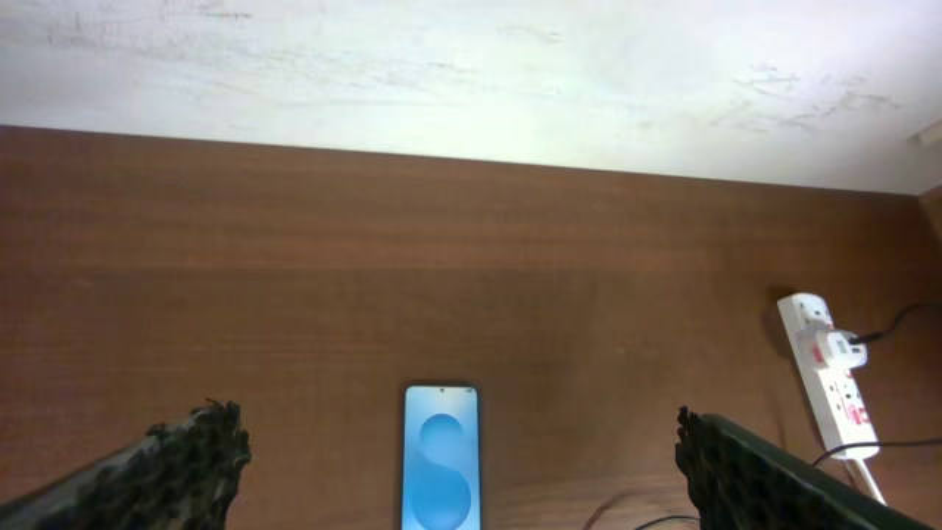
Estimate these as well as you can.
The straight-line distance between the gripper tips and the phone is 39 centimetres.
